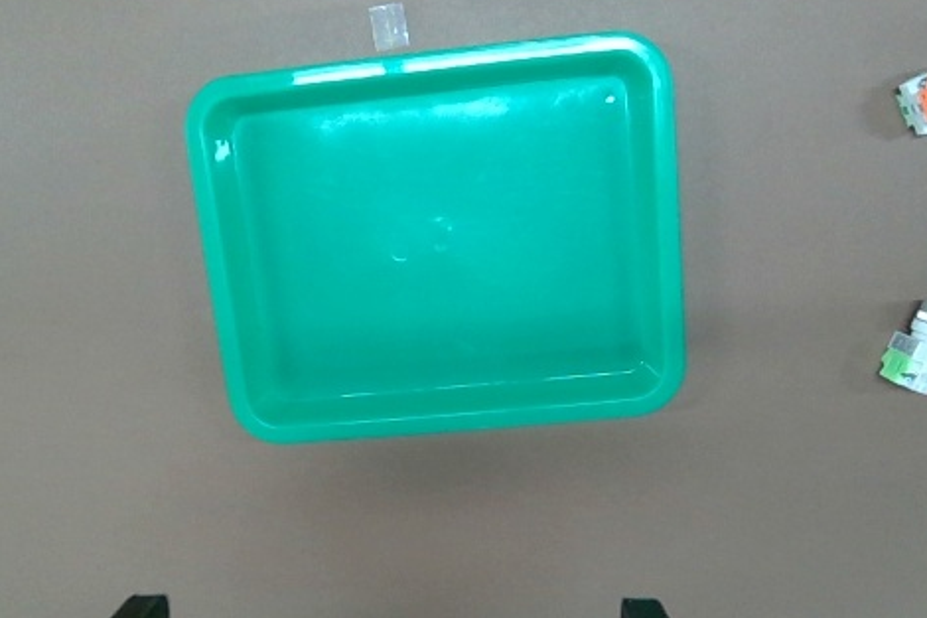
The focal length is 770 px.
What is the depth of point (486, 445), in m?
0.588
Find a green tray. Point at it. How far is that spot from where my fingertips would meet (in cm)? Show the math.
Where the fingertips would meet: pixel (397, 615), depth ≈ 16.4 cm
Green tray: pixel (442, 230), depth ≈ 55.5 cm
Ahead = object depth - fingertip depth = 55.5 - 16.4 = 39.1 cm
Right of the fingertips ≈ 0.8 cm
Down from the fingertips ≈ -13.2 cm
Distance = √(ahead² + right² + down²) = √(39.1² + 0.8² + (-13.2)²) = 41.3 cm
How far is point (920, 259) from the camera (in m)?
0.542
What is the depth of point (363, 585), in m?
0.619
